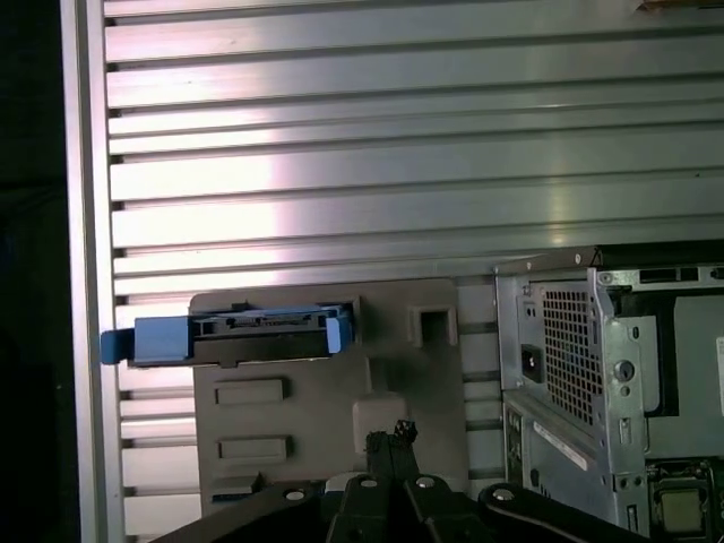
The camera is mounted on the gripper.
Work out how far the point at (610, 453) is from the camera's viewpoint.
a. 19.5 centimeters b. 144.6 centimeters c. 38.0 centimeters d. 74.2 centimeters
a
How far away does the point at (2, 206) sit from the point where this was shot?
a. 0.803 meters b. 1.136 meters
b
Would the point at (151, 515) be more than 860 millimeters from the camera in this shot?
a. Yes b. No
b
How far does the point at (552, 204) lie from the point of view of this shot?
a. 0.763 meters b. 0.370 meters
b
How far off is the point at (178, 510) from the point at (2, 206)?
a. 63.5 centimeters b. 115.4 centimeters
b
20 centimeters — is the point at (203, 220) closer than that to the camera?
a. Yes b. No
b
